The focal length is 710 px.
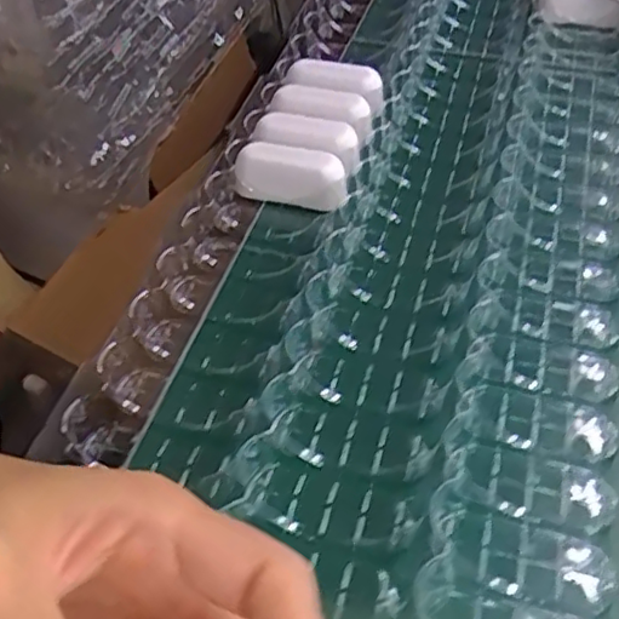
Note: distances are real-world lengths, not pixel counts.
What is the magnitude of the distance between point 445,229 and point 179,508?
10.06 inches

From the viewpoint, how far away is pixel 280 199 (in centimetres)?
40.3

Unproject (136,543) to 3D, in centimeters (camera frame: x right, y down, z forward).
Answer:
(-4.3, 5.8, 17.3)

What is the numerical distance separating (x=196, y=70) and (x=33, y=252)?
35.9 centimetres

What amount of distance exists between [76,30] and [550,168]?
1.827 ft

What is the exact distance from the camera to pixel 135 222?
877 millimetres

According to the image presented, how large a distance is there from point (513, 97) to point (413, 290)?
15.9 centimetres

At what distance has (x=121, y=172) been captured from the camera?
916mm

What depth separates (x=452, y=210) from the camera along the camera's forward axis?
0.398 meters

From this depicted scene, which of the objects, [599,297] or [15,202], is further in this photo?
[15,202]

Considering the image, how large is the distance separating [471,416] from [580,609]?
84mm

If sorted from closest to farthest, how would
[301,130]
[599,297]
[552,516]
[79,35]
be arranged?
[552,516] → [599,297] → [301,130] → [79,35]

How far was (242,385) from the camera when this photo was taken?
329 mm

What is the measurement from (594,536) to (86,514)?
199 mm

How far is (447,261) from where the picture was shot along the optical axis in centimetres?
36.7

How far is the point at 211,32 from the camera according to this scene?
3.482ft

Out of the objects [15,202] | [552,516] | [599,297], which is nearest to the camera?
[552,516]

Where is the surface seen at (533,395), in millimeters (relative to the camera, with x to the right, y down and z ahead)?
(99, 38, 316)

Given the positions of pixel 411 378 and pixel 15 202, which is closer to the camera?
pixel 411 378

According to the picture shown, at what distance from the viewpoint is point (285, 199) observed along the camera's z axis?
0.403m

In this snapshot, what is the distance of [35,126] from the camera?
89.2 centimetres

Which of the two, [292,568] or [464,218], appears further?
[464,218]

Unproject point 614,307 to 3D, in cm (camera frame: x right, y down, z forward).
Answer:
(15.2, -0.1, 35.6)
